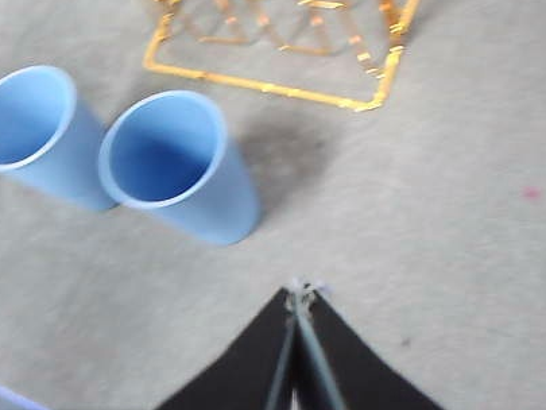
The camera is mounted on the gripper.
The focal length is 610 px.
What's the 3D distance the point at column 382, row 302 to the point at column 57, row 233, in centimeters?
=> approximately 27 cm
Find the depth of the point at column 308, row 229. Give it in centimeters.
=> approximately 45 cm
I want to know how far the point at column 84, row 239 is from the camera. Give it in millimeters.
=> approximately 502 mm
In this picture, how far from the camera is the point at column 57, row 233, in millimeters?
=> approximately 512 mm
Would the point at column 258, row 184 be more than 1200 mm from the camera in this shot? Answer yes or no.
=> no
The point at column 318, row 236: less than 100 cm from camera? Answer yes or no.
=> yes
